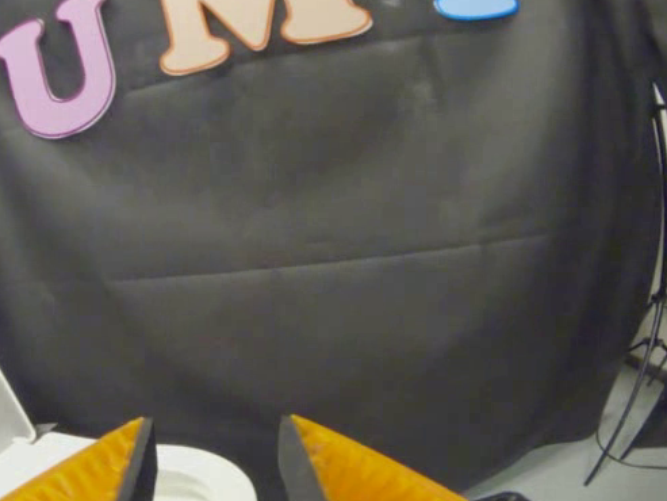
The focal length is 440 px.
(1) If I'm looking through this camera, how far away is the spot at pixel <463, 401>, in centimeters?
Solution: 74.4cm
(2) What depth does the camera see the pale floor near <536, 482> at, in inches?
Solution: 29.8in
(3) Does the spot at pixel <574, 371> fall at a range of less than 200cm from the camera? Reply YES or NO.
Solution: YES
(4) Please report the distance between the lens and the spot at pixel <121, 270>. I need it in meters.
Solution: 0.694m
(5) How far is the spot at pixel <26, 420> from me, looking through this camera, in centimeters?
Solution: 61.0cm
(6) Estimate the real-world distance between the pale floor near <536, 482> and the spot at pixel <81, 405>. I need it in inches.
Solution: 40.3in
